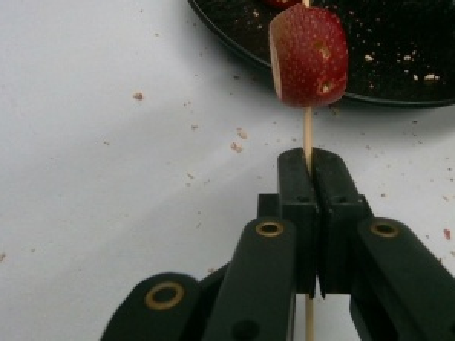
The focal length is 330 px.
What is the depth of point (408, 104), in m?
0.153
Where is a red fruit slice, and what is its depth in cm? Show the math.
Location: (310, 57)
Endpoints: (271, 61), (348, 48)
Size in pixels = sqrt((348 - 271)**2 + (61 - 48)**2) = 78 px
True size ~ 2.1 cm
Distance = focal length * true size / size in pixels = 330 * 2.1 / 78 = 8.9 cm
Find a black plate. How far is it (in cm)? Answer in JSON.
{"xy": [438, 43], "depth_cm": 20.4}
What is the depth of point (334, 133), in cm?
16.5
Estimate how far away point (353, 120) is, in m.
0.173
